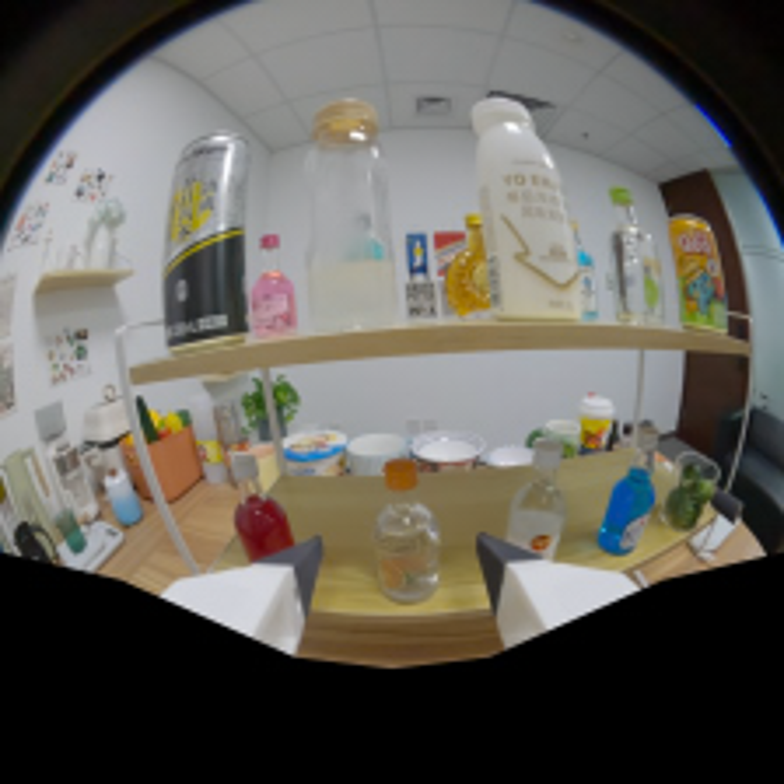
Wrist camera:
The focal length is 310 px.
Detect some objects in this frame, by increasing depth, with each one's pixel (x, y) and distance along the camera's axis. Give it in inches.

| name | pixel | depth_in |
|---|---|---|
| black and silver can | [208, 208] | 4.8 |
| white yogurt bottle | [530, 239] | 4.8 |
| clear glass bottle | [351, 264] | 5.2 |
| clear bottle with orange cap | [407, 533] | 5.9 |
| clear glass bottle | [631, 502] | 6.0 |
| clear glass bottle | [537, 523] | 6.2 |
| red liquid bottle | [260, 523] | 6.7 |
| clear glass bottle | [586, 267] | 8.3 |
| yellow glass bottle | [467, 285] | 9.2 |
| pink bottle | [274, 313] | 9.5 |
| white bowl | [365, 456] | 21.7 |
| white yogurt bottle | [596, 411] | 22.1 |
| white bowl | [505, 456] | 24.1 |
| green potted plant | [285, 400] | 52.7 |

